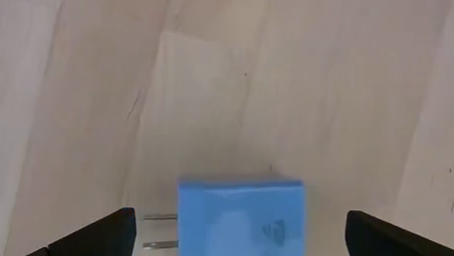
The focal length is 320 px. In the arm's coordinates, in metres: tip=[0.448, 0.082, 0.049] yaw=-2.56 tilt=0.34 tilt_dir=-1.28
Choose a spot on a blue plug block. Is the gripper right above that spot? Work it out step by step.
Blue plug block: pixel (241, 231)
Where the gripper would land: (226, 210)
Error right in the image: about 0.006 m
Error up in the image: about -0.009 m
Image right, in the arm's axes = (cos(yaw), sin(yaw)) = (cos(-2.56), sin(-2.56)) = (-0.836, -0.549)
Image up, in the arm's axes = (-sin(yaw), cos(yaw)) = (0.549, -0.836)
Move = error right * image right + error up * image up = 0.006 * (-0.836, -0.549) + (-0.009) * (0.549, -0.836) = (-0.010, 0.004) m
Target = tip + move = (0.448, 0.082) + (-0.010, 0.004) = (0.438, 0.086) m
Length of the move = sqrt((-0.010)^2 + 0.004^2) = 0.011 m
Lined up (within 0.02 m)? 0.011 < 0.02, so yes
